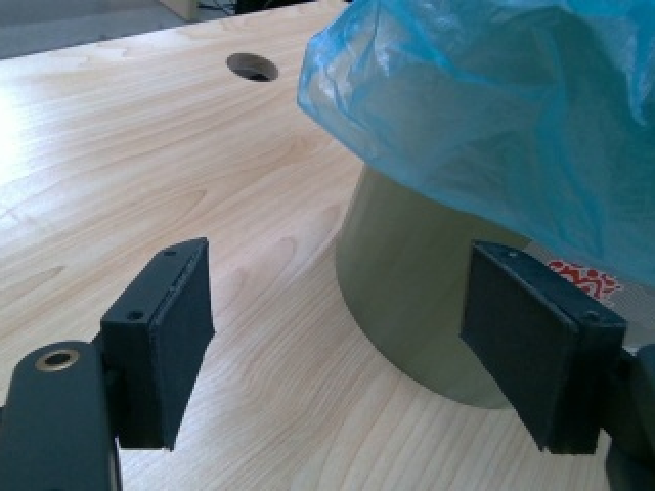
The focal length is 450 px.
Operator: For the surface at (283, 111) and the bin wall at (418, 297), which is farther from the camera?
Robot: The surface at (283, 111)
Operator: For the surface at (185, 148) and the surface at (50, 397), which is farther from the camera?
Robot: The surface at (185, 148)
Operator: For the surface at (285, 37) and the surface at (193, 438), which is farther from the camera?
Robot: The surface at (285, 37)
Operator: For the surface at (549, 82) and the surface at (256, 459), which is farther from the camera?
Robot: The surface at (256, 459)
